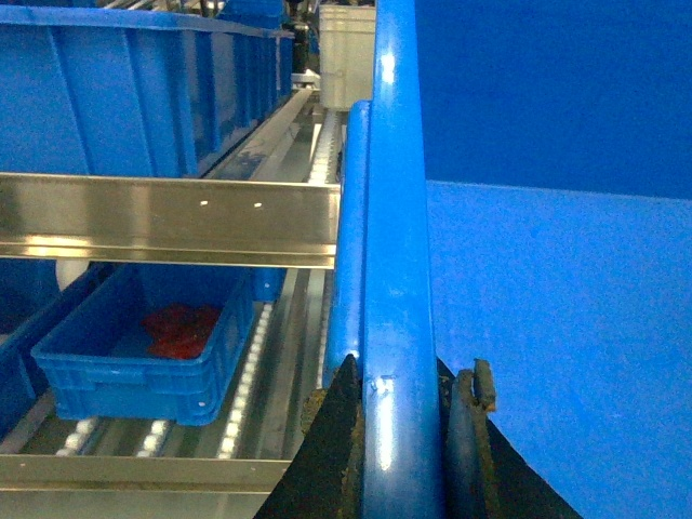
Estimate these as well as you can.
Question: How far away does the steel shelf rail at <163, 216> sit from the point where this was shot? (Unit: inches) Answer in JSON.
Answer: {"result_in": 17.6}

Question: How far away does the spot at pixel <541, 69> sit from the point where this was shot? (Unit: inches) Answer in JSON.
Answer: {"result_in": 9.7}

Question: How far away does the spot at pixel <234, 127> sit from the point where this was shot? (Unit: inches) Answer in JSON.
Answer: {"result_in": 26.4}

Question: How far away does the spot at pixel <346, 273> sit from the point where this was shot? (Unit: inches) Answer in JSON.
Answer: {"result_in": 4.1}

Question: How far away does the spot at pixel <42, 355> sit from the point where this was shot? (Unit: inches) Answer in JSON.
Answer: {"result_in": 31.4}

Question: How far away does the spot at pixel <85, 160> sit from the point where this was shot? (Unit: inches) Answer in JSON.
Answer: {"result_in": 17.2}

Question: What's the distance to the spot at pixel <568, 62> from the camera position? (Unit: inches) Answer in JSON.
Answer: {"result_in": 9.4}

